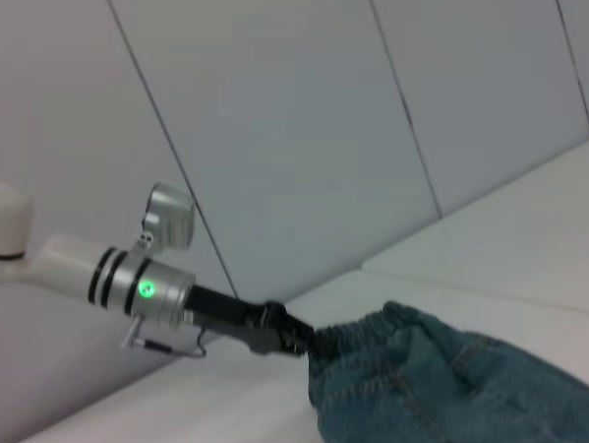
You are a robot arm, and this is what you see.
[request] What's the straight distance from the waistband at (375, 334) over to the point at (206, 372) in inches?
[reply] Around 11 inches.
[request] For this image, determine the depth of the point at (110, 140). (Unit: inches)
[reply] The point at (110, 140) sits about 31 inches away.
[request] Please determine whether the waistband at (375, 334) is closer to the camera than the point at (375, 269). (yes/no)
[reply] yes
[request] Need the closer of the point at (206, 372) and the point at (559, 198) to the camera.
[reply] Looks like the point at (206, 372).
